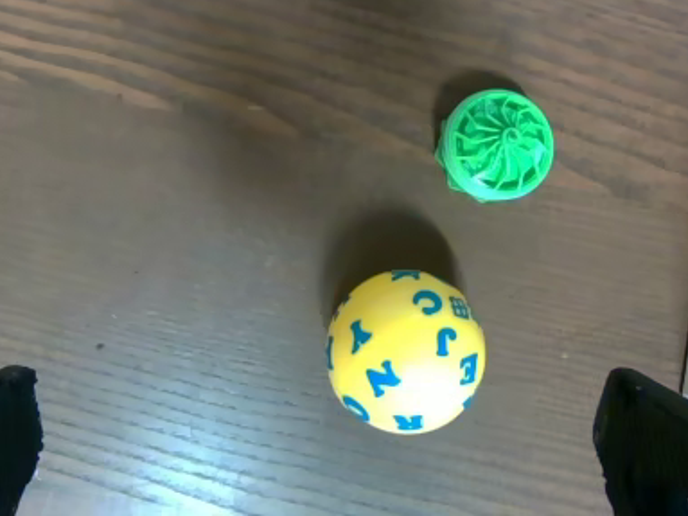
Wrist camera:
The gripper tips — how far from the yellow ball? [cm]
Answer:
13.0
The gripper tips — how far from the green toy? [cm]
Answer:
19.6
